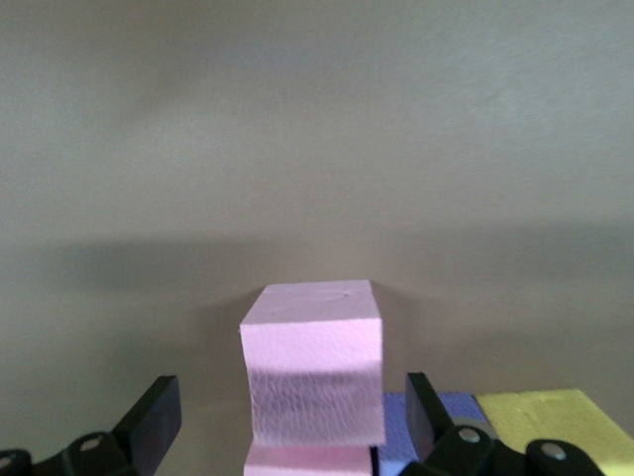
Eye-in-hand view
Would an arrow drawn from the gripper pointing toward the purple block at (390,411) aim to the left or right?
right
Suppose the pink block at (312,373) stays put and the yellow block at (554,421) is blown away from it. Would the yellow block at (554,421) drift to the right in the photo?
yes
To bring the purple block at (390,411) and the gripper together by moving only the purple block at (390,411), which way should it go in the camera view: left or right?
left
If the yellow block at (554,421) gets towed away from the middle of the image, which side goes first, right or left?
right
